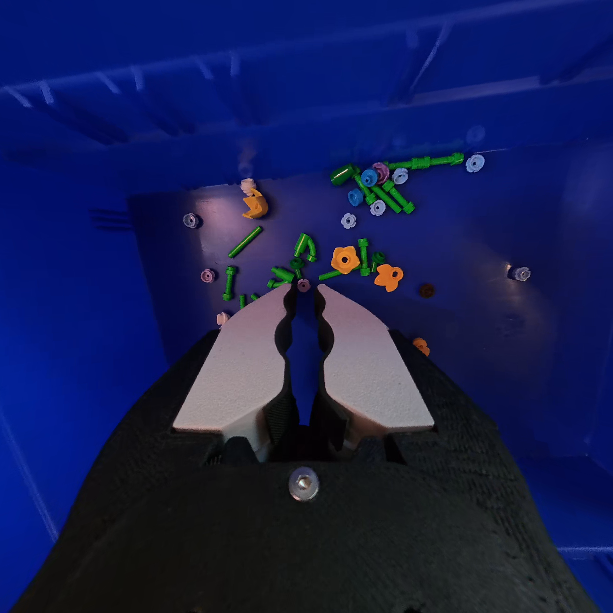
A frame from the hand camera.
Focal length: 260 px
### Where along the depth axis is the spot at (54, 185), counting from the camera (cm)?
10.7 centimetres

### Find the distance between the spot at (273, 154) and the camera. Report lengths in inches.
4.2 inches

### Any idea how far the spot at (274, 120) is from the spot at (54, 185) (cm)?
9.8 centimetres

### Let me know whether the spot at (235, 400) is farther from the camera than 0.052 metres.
yes

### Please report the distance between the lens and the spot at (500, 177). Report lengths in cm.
12.7 centimetres

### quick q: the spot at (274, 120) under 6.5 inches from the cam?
yes

